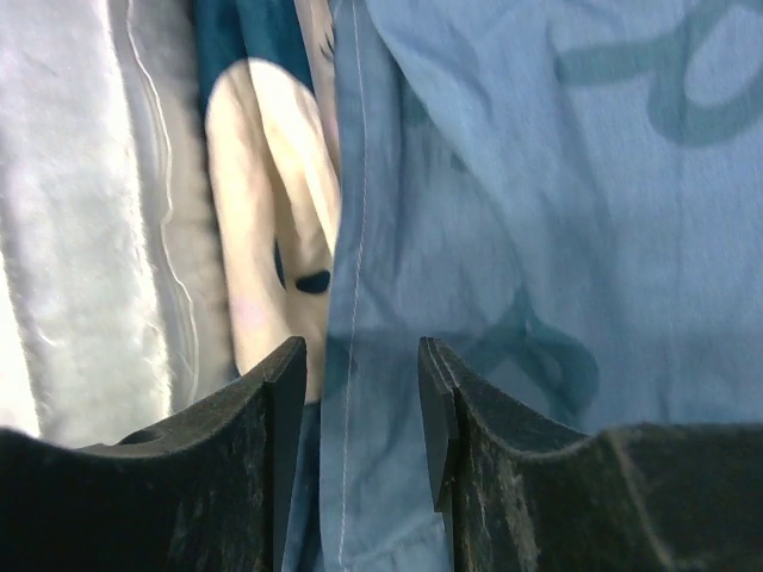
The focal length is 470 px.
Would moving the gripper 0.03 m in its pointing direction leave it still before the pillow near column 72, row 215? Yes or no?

No

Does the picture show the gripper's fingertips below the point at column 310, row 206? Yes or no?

Yes.

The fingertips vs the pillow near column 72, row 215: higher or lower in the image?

The fingertips are lower in the image.

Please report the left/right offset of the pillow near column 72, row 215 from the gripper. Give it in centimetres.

It's 7.5 cm left.

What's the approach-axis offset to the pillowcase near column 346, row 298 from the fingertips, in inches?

Around 0.4 in to go.

